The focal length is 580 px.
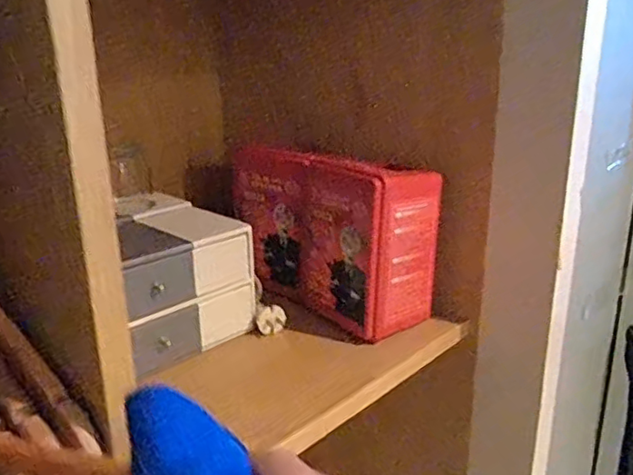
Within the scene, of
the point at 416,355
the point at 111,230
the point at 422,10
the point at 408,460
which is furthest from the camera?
the point at 408,460

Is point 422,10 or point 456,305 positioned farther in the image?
point 456,305

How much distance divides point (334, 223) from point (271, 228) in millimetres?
120

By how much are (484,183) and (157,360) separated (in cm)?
39.4

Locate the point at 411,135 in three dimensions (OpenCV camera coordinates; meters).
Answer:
(0.114, -0.121, 0.690)

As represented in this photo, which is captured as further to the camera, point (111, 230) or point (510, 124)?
point (510, 124)

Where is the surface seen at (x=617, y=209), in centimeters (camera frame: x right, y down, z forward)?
(42.5, -4.0, 80.8)

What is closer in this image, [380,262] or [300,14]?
[380,262]

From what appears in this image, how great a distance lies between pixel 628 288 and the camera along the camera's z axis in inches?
33.29

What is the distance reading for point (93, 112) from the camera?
0.324 m

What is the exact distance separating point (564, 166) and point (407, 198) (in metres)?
0.161

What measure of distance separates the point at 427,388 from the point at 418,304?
0.156m

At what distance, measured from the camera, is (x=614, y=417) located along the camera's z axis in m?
0.904

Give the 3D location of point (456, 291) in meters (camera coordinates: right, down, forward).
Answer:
(0.170, 0.065, 0.702)

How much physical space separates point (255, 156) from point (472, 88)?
0.908 ft

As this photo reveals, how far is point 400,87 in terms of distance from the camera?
2.206 feet

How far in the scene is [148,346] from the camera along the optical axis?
58.3cm

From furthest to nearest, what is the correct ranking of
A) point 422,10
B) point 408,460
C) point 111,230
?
point 408,460, point 422,10, point 111,230

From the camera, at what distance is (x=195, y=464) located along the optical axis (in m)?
0.247

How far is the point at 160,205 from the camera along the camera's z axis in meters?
0.718

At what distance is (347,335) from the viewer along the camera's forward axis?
2.195 feet

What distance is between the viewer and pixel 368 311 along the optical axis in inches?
24.84

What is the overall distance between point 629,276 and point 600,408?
0.210 meters
